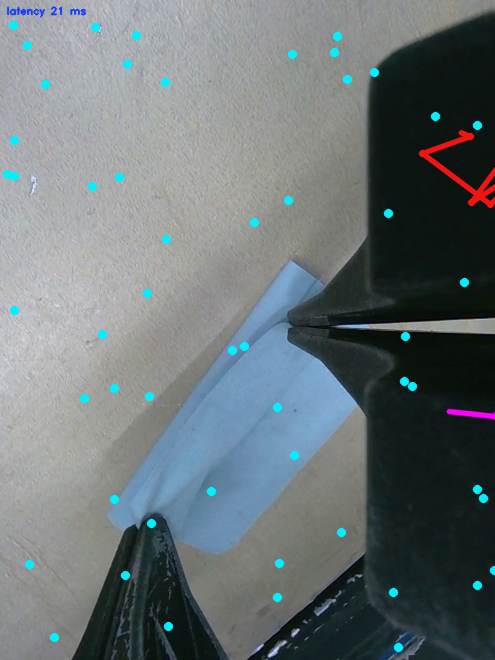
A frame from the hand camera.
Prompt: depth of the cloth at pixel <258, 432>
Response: 185 mm from the camera.

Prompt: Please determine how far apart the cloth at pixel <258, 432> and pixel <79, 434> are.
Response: It comes to 77 mm.

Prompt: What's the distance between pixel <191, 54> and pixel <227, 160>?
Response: Somewhere around 37 mm.

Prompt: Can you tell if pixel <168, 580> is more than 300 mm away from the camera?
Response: No.

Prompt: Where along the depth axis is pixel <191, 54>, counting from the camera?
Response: 141 mm from the camera.

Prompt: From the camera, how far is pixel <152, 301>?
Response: I'd estimate 161 mm.

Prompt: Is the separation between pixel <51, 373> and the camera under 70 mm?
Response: No.

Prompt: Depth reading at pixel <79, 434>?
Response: I'd say 169 mm.

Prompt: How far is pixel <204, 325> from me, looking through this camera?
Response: Approximately 168 mm.

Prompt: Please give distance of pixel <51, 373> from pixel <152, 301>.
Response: Approximately 50 mm.

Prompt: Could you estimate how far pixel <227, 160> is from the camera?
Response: Pixel <227, 160> sits about 152 mm away.

